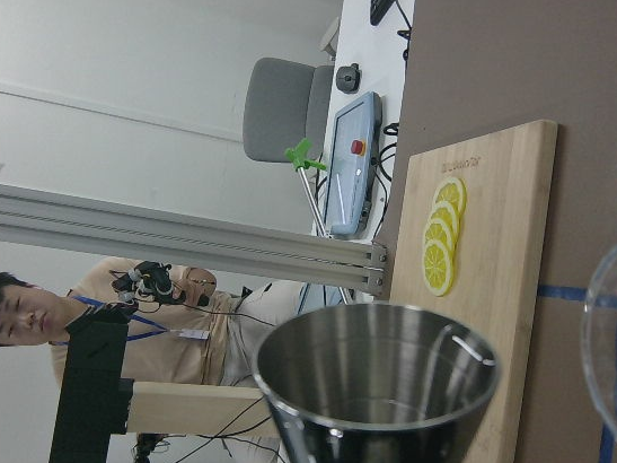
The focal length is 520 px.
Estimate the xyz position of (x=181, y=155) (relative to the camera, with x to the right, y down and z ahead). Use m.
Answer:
(-0.619, -0.371, 2.580)

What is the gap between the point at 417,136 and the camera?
0.685m

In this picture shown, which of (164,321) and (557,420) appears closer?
(557,420)

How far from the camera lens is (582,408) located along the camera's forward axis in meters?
0.370

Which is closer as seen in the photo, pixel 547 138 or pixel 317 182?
pixel 547 138

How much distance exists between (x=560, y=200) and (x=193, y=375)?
1.478 m

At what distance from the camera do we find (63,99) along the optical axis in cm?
243.1

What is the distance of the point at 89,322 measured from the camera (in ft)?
3.899

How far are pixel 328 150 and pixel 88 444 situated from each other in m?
0.892

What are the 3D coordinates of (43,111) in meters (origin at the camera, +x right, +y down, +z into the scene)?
(-1.196, -0.543, 2.412)

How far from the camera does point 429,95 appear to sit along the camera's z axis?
671 mm

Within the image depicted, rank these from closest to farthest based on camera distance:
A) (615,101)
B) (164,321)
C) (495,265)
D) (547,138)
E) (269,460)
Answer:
(615,101) → (547,138) → (495,265) → (269,460) → (164,321)

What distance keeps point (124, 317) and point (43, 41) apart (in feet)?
5.870

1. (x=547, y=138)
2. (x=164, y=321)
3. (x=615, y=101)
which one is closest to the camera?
(x=615, y=101)

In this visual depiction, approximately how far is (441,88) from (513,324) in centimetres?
33.2

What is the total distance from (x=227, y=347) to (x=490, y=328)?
4.398 ft

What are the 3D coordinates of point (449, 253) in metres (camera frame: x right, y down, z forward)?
(0.142, 0.022, 0.524)

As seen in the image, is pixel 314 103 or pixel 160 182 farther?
pixel 160 182

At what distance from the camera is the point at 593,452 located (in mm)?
355

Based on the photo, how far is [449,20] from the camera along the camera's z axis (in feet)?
2.123

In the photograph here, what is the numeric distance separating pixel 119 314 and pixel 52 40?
5.831 ft

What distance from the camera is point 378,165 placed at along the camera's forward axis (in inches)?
40.82

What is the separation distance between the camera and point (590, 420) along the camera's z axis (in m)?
0.361
